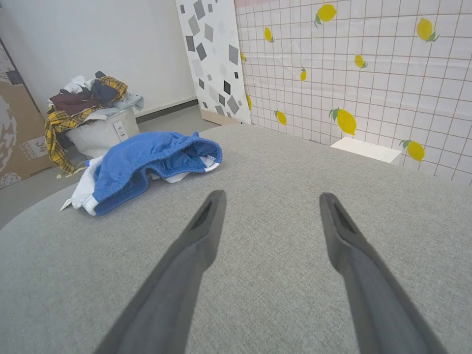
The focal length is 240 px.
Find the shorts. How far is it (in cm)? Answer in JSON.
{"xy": [146, 165], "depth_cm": 32.6}
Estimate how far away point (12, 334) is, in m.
0.202
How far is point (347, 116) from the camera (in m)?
0.907
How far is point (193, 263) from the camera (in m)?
0.079
